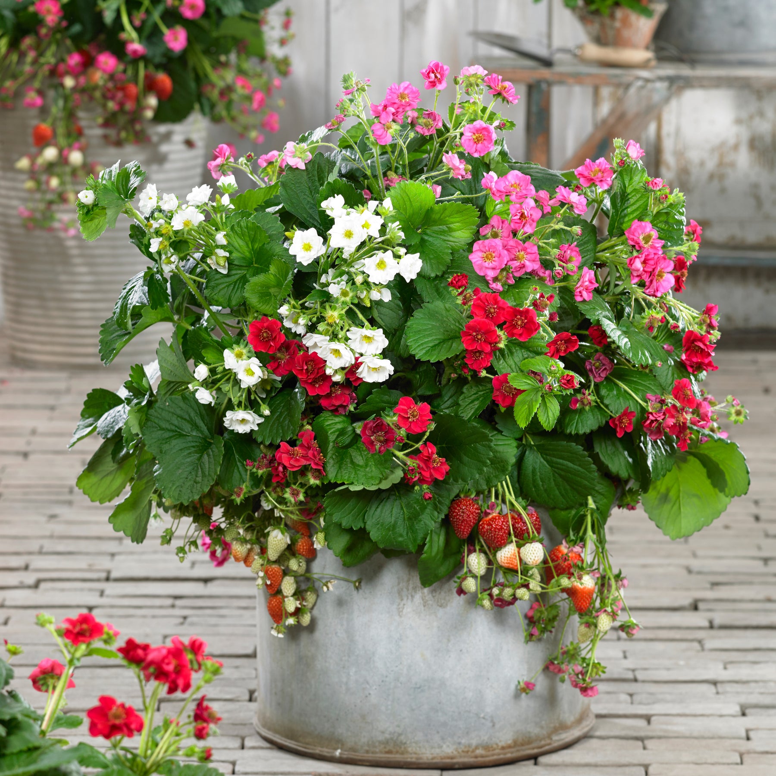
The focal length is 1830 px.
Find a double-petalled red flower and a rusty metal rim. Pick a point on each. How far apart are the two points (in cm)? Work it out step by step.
Double-petalled red flower: pixel (113, 718), depth: about 126.2 cm
Rusty metal rim: pixel (435, 760), depth: about 176.4 cm
Gap across the image: about 26.9 cm
Depth gap = 176.4 - 126.2 = 50.2 cm
Total distance = sqrt(gap across the image^2 + depth gap^2) = sqrt(26.9^2 + 50.2^2) = 57.0 cm
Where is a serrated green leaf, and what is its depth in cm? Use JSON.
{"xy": [183, 447], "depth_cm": 165.9}
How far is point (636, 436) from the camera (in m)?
1.736
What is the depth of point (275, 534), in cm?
171.1
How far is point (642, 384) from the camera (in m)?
1.696
